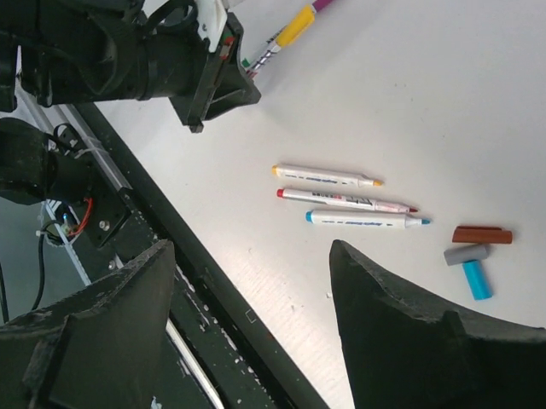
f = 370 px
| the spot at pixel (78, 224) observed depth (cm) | 49.6 |
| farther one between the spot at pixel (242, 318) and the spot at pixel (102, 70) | spot at pixel (242, 318) |
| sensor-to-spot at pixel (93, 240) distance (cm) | 48.1 |
